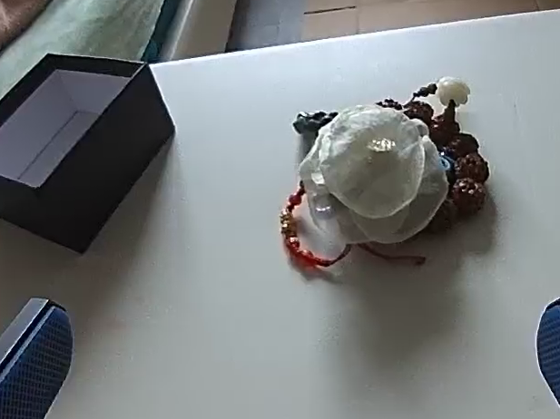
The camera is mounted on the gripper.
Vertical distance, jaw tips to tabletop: 0.124 meters
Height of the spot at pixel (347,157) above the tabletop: 0.052 meters
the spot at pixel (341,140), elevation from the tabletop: 0.055 meters
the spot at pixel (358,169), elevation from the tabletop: 0.048 meters
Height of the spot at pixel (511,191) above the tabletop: 0.000 meters
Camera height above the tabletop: 0.238 meters
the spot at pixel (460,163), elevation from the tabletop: 0.015 meters
